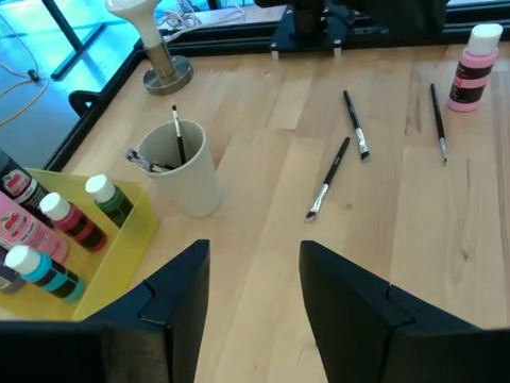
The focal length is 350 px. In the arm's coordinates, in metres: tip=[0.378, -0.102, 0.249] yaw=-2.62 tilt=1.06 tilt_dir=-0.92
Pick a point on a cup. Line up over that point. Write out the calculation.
Cup: pixel (187, 184)
Spot straight below the gripper: below the image
Error right in the image ≈ -0.092 m
Error up in the image ≈ 0.198 m
Image right, in the arm's axes = (cos(yaw), sin(yaw)) = (cos(-2.62), sin(-2.62)) = (-0.867, -0.498)
Image up, in the arm's axes = (-sin(yaw), cos(yaw)) = (0.498, -0.867)
Move = error right × image right + error up × image up = -0.092 × (-0.867, -0.498) + 0.198 × (0.498, -0.867) = (0.178, -0.126) m
New position = tip + move = (0.378, -0.102) + (0.178, -0.126) = (0.556, -0.228) m
Length of the move = √(0.178² + (-0.126)²) = 0.218 m
Lined up to begin with (within 0.02 m)? 0.218 ≥ 0.02, so no
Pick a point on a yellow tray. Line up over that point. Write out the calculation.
Yellow tray: pixel (106, 267)
Spot straight below the gripper: below the image
Error right in the image ≈ -0.187 m
Error up in the image ≈ 0.121 m
Image right, in the arm's axes = (cos(yaw), sin(yaw)) = (cos(-2.62), sin(-2.62)) = (-0.867, -0.498)
Image up, in the arm's axes = (-sin(yaw), cos(yaw)) = (0.498, -0.867)
Move = error right × image right + error up × image up = -0.187 × (-0.867, -0.498) + 0.121 × (0.498, -0.867) = (0.222, -0.012) m
New position = tip + move = (0.378, -0.102) + (0.222, -0.012) = (0.600, -0.114) m
Length of the move = √(0.222² + (-0.012)²) = 0.222 m
Lined up to begin with (within 0.02 m)? 0.222 ≥ 0.02, so no
